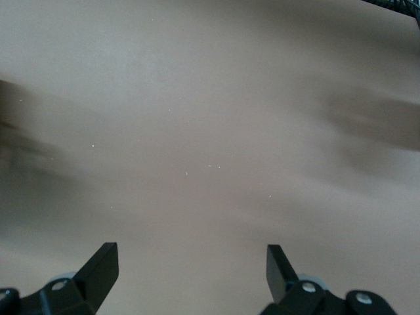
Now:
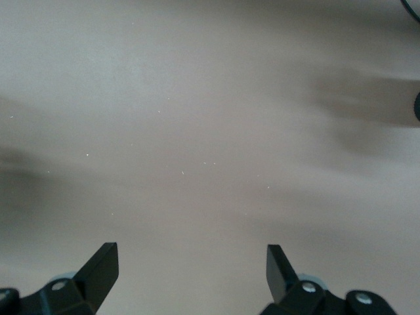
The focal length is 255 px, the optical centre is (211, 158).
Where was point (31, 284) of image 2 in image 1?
[21, 270]
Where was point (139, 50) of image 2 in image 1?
[156, 47]
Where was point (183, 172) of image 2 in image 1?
[187, 173]
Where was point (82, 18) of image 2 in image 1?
[102, 9]
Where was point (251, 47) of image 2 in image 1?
[267, 56]
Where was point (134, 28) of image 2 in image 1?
[154, 25]
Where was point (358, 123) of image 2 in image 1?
[365, 142]
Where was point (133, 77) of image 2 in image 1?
[147, 73]
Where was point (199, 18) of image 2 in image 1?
[219, 21]
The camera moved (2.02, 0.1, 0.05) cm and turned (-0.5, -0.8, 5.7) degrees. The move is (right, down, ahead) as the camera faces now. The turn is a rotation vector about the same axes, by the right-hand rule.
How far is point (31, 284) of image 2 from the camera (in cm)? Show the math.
Match in image 1: (21, 270)
Lens distortion: small
Without the rotation = (21, 270) rotated by (0.5, 0.8, -5.7) degrees = (39, 284)
Shift in x = 39 − 31 = 8 px, too small to triangulate
Depth ≈ 62.4 cm
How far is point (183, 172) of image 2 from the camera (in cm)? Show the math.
Match in image 1: (187, 173)
Lens distortion: small
Without the rotation = (187, 173) rotated by (0.5, 0.8, -5.7) degrees = (192, 173)
Shift in x = 192 − 183 = 9 px, too small to triangulate
Depth ≈ 57.0 cm
